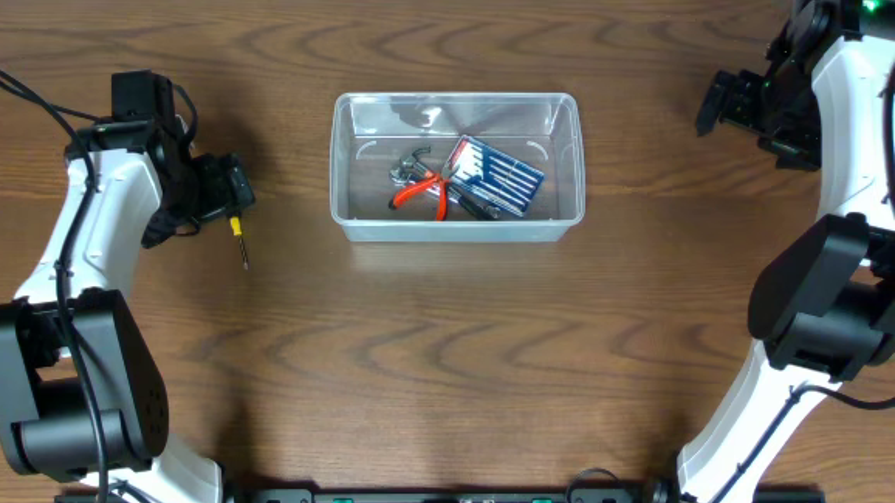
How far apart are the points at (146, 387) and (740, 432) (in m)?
0.487
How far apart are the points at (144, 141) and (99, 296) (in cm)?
19.1
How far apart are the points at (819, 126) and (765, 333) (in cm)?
32.3
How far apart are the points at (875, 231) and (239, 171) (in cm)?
61.3
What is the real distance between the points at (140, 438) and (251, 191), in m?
0.392
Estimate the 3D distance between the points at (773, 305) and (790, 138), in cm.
28.7
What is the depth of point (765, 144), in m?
0.757
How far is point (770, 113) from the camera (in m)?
0.719
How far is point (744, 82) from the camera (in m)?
0.763
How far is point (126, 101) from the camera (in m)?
0.681
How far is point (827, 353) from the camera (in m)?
0.537
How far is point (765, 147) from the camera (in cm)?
76.2
